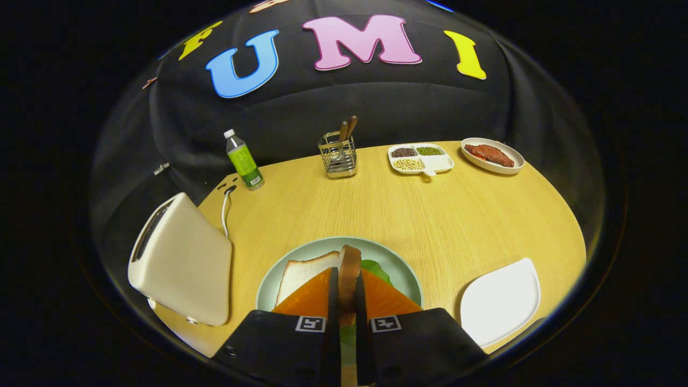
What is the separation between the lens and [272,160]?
25.35 inches

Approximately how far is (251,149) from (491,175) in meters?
0.81

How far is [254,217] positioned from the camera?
1.154 ft

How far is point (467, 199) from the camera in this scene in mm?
281

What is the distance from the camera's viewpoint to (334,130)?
0.55 meters

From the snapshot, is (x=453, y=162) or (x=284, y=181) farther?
(x=284, y=181)

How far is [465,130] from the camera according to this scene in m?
0.51

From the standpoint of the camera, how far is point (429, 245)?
227 mm

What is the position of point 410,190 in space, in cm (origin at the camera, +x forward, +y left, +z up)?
(33.5, -12.2, 2.4)

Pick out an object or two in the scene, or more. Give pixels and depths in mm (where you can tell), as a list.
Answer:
- white tray (503, 300)
- pale green plate (401, 266): 192 mm
- leafy greens (375, 269)
- wooden table (430, 209): 282 mm
- green-labelled bottle (243, 160): 430 mm
- toaster (180, 261)

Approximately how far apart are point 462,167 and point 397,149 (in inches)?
7.38

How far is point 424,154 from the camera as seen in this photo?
16.21 inches

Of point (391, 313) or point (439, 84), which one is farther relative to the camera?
point (439, 84)

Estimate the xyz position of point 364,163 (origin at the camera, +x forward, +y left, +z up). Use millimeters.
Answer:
(459, -39, 113)

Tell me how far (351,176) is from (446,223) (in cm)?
25.2

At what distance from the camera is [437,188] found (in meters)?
0.32

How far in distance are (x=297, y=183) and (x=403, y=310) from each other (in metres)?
0.42

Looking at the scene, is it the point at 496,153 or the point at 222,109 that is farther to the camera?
the point at 222,109
